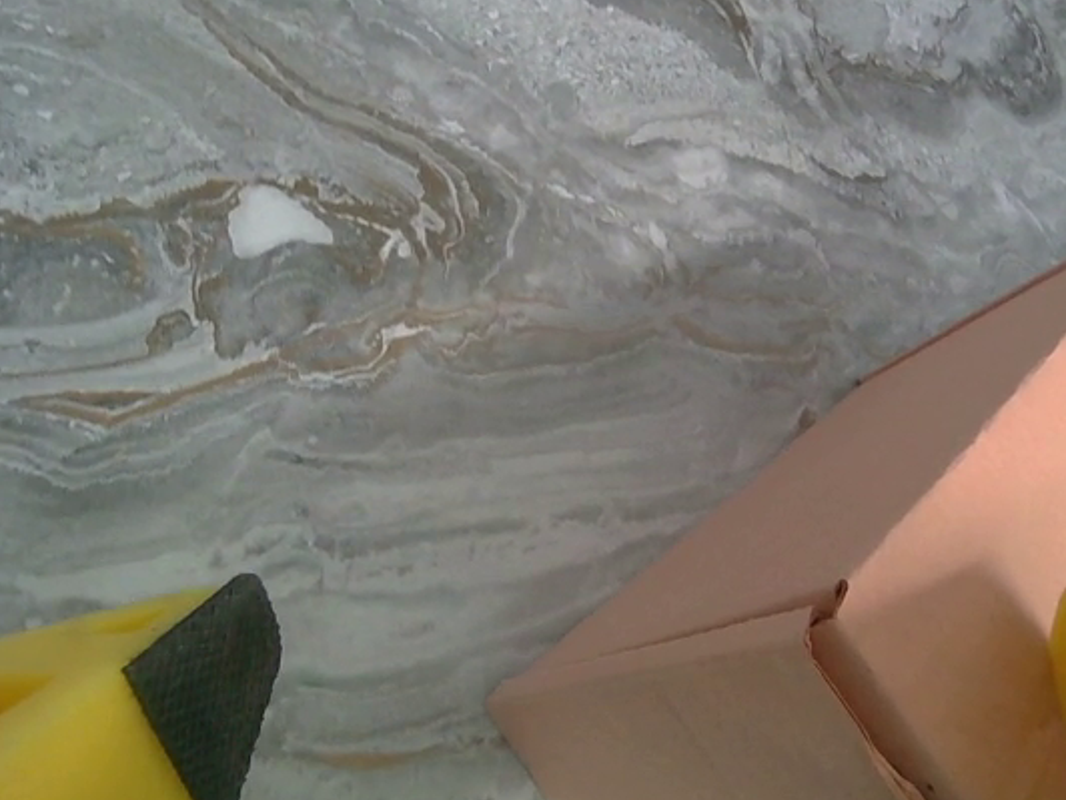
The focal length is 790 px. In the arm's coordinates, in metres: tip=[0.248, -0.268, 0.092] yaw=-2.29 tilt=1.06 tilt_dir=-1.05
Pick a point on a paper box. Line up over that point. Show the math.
Paper box: at (832, 652)
Where the gripper would land: (448, 693)
Error right in the picture ~ 0.011 m
Error up in the picture ~ -0.004 m
Picture right, in the arm's axes = (cos(yaw), sin(yaw)) = (cos(-2.29), sin(-2.29)) = (-0.659, -0.752)
Picture up, in the arm's axes = (-sin(yaw), cos(yaw)) = (0.752, -0.659)
Move = error right * picture right + error up * picture up = 0.011 * (-0.659, -0.752) + (-0.004) * (0.752, -0.659) = (-0.010, -0.006) m
New position = tip + move = (0.248, -0.268) + (-0.010, -0.006) = (0.238, -0.274) m
Distance to move = sqrt((-0.010)**2 + (-0.006)**2) = 0.012 m
Lined up already (within 0.02 m)? 0.012 < 0.02, so yes
